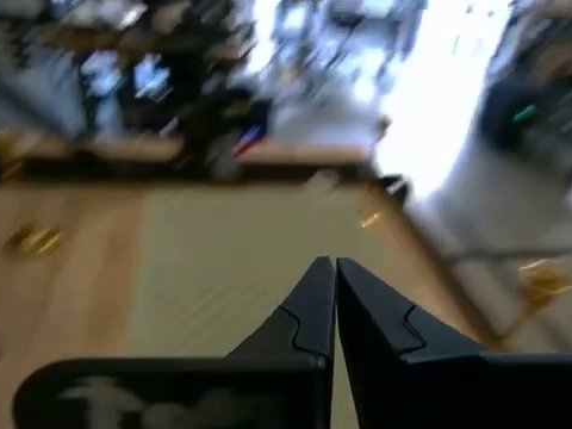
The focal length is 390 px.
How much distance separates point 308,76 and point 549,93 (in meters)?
2.038

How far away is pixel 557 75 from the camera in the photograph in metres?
3.013

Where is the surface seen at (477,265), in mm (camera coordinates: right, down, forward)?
(1030, 273, 2025)

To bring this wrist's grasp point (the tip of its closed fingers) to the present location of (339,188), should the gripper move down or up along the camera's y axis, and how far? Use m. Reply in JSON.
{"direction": "up", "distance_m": 0.071}

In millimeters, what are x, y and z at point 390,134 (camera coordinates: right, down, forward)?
(879, -676, 3219)

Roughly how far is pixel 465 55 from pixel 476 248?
2429 mm

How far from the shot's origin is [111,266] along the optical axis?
54.4 cm

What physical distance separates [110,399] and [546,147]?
150.29 inches

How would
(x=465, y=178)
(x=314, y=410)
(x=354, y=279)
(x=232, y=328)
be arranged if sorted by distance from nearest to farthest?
1. (x=314, y=410)
2. (x=354, y=279)
3. (x=232, y=328)
4. (x=465, y=178)

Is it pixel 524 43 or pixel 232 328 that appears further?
pixel 524 43

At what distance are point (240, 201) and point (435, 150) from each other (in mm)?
2749

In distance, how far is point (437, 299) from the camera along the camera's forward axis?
555mm

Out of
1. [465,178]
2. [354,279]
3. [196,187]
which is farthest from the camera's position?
[465,178]

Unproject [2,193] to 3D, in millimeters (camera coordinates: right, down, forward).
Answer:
(-459, -34, 649)

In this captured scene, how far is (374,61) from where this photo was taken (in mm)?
3784

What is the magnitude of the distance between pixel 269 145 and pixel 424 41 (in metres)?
3.592

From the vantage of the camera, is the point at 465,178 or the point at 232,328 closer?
the point at 232,328

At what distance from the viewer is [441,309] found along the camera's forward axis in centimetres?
54.0

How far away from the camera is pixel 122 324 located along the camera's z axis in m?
0.466

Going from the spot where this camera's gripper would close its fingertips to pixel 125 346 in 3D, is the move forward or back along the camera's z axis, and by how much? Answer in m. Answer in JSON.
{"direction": "forward", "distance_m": 0.334}

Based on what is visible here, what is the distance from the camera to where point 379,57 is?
3.788 metres

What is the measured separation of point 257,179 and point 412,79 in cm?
351.5

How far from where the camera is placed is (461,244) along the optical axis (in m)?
2.116

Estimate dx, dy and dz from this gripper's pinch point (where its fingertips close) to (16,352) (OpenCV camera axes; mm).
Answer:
(-302, 127, 314)

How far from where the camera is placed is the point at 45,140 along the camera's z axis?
28.75 inches

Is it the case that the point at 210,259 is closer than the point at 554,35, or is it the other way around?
the point at 210,259

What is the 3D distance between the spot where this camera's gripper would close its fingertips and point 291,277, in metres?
0.460
